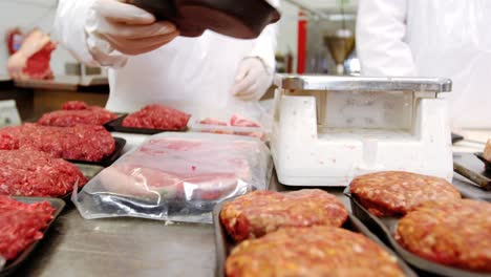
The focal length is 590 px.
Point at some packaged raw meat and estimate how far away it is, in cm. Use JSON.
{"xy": [176, 176], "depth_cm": 72.5}
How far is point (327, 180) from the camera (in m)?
0.79
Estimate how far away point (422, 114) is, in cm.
79.0
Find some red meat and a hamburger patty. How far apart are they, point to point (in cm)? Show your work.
Red meat: pixel (180, 170), depth ≈ 75.5 cm
Hamburger patty: pixel (280, 212), depth ≈ 58.2 cm
Difference in the image plane ≈ 12.2 cm
Depth difference = 75.5 - 58.2 = 17.3 cm
Total distance = √(difference in the image plane² + depth difference²) = √(12.2² + 17.3²) = 21.2 cm
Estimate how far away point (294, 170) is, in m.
0.78
